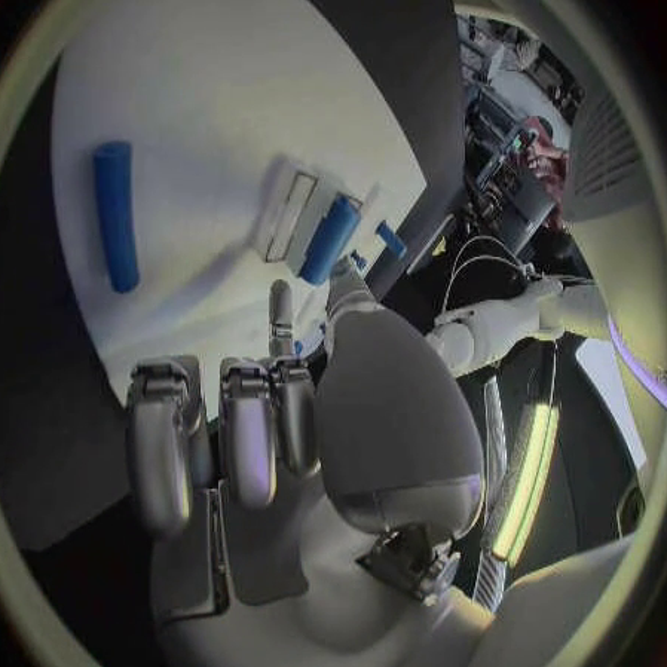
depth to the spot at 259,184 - 96 millimeters
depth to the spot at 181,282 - 96 millimeters
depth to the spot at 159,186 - 56 millimeters
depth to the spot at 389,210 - 241 millimeters
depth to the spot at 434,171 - 260 millimeters
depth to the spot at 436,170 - 261 millimeters
